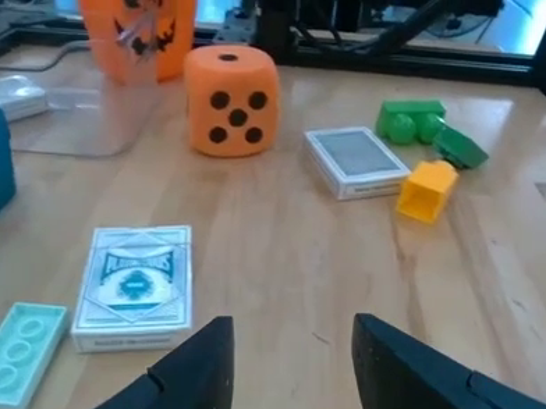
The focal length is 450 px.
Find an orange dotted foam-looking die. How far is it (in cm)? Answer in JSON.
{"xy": [233, 102], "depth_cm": 38.5}
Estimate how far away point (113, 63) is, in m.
0.53
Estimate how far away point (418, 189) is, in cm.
35.3
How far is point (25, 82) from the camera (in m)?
0.48
